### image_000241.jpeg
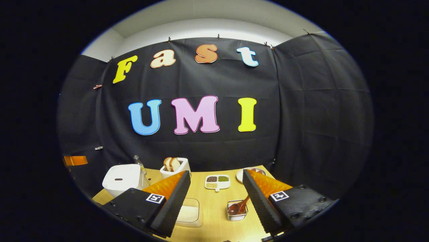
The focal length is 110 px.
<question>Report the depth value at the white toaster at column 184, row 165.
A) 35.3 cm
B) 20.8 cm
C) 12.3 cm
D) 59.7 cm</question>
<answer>D</answer>
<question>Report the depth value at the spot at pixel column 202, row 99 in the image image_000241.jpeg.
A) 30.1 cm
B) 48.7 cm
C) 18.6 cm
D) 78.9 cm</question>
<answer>D</answer>
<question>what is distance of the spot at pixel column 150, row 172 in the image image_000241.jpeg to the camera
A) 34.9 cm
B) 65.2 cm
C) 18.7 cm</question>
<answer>B</answer>
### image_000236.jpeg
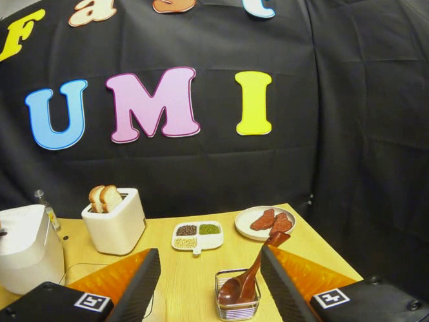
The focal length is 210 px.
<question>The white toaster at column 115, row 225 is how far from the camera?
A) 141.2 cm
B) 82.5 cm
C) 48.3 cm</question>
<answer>C</answer>
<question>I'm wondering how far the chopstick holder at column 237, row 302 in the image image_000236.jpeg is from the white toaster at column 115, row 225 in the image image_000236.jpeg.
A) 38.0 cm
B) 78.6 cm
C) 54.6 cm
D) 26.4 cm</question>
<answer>A</answer>
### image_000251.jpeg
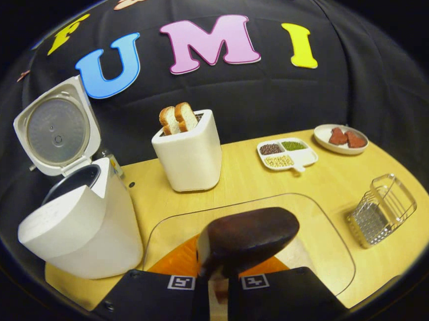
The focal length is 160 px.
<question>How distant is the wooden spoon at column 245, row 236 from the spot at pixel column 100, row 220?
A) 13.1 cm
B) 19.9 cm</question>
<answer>B</answer>
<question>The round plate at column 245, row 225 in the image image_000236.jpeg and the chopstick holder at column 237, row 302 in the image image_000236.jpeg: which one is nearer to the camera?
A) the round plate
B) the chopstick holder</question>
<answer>B</answer>
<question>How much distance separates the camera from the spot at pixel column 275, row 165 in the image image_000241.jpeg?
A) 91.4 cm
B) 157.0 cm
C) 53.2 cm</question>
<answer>A</answer>
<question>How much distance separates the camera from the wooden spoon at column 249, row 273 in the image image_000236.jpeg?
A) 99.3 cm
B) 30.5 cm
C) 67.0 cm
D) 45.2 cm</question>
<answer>B</answer>
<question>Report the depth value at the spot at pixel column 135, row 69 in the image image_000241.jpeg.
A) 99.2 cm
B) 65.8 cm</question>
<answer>B</answer>
